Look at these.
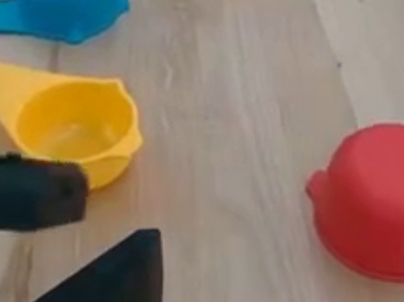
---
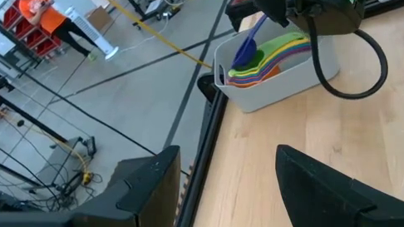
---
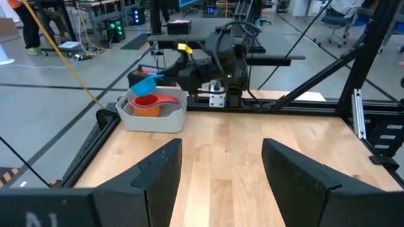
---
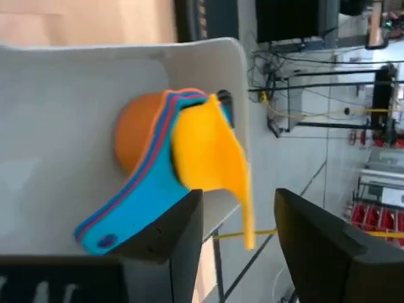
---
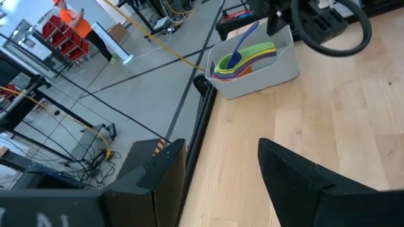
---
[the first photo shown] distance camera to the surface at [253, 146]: 36.3 cm
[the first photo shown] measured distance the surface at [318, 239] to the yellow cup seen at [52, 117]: 16.0 cm
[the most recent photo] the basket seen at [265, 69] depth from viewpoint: 41.4 cm
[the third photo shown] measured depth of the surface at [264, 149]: 10.3 cm
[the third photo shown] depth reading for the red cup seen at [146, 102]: 65.3 cm
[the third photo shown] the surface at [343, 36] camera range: 417.3 cm
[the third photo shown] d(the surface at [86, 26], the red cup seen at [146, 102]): 447.9 cm
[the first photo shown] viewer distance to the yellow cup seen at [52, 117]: 34.9 cm
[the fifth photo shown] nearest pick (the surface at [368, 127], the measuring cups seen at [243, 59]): The surface at [368, 127]
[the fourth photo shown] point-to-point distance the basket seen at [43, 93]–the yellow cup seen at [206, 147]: 10.8 cm
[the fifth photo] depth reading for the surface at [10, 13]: 452.7 cm
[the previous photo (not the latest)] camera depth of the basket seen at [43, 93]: 17.4 cm
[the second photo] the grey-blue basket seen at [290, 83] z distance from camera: 43.2 cm
